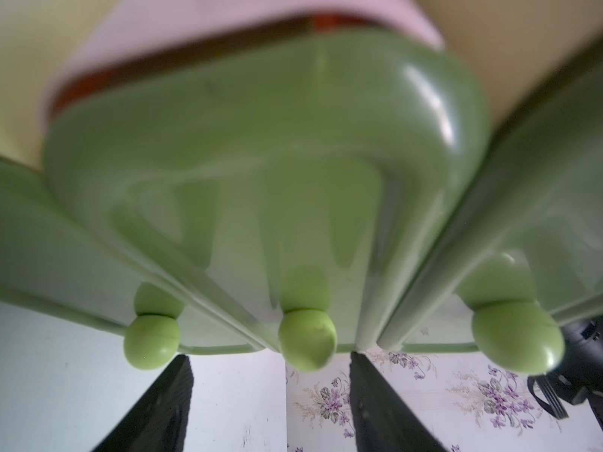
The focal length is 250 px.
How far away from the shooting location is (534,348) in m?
0.093

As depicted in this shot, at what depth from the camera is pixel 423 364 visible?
2.203 ft

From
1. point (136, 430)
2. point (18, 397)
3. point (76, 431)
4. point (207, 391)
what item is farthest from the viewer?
point (207, 391)

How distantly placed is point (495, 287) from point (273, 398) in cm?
47.7

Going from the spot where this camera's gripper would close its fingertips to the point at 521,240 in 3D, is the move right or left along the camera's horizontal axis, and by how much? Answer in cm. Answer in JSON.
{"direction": "right", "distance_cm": 5.7}

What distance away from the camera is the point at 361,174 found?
45 millimetres

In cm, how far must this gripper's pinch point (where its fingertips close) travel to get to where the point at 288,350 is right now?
0.6

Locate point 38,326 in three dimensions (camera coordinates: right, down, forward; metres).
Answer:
(-0.114, 0.041, 0.100)

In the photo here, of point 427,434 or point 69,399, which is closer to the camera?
point 427,434

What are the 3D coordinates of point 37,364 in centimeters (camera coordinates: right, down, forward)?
(-11.3, 5.5, 9.8)

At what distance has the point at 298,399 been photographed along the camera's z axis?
64.5 cm

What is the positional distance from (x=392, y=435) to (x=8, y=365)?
5.44 inches

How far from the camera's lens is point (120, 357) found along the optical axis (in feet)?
0.462

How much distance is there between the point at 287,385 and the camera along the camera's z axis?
2.160ft

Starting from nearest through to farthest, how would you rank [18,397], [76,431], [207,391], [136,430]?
[136,430] → [18,397] → [76,431] → [207,391]

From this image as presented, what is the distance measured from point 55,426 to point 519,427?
0.832 m

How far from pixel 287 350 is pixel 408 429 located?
4.5 cm

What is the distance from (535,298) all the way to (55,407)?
198 mm

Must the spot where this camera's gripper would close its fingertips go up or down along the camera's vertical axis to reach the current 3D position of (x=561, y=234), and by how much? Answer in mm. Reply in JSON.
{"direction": "up", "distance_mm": 48}

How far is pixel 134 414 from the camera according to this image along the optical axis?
6.1cm

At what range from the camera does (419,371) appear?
26.18 inches

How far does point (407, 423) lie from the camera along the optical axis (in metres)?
0.070

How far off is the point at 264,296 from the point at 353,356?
0.132ft

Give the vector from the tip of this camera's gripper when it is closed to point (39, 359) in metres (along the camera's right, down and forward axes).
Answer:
(-0.104, 0.004, 0.004)

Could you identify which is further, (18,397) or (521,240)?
(18,397)

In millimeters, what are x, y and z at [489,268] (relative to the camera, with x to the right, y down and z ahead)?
(51, 11, 74)

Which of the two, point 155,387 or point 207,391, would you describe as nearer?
point 155,387
